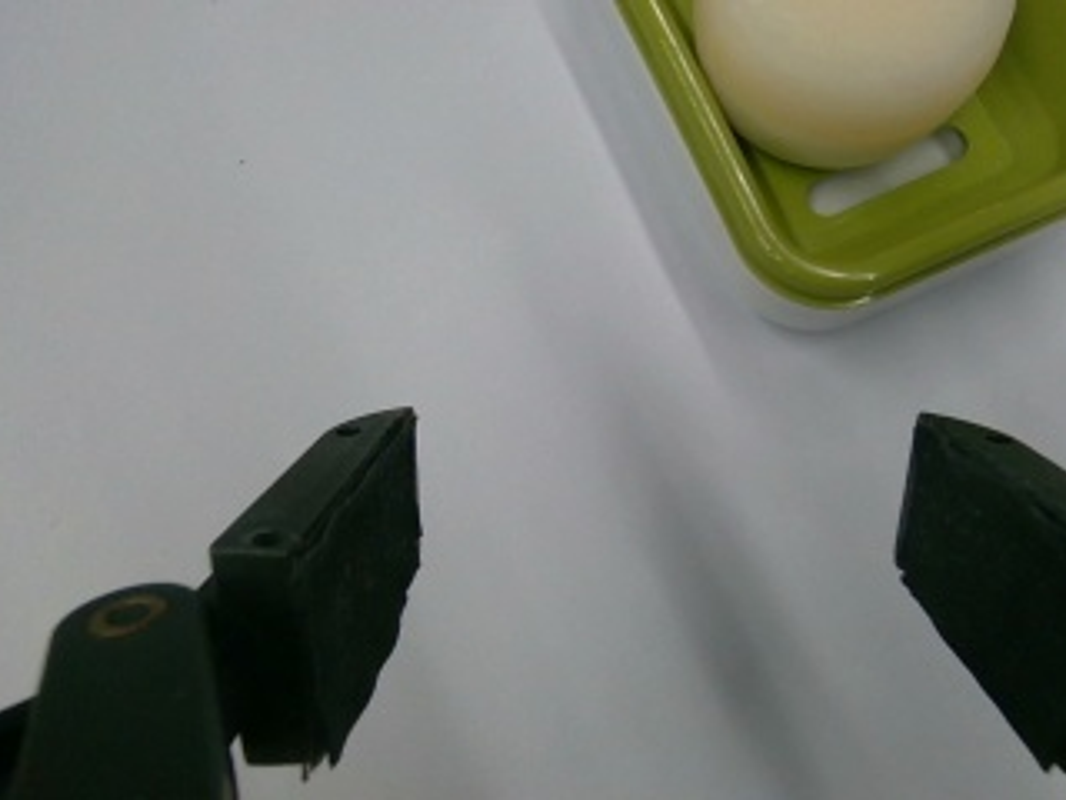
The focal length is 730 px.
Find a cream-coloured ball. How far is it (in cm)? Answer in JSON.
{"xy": [841, 75], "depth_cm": 14.5}
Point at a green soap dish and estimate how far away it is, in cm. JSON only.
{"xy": [1057, 121], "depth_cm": 16.6}
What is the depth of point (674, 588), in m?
0.172
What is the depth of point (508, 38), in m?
0.197
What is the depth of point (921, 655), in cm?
16.7
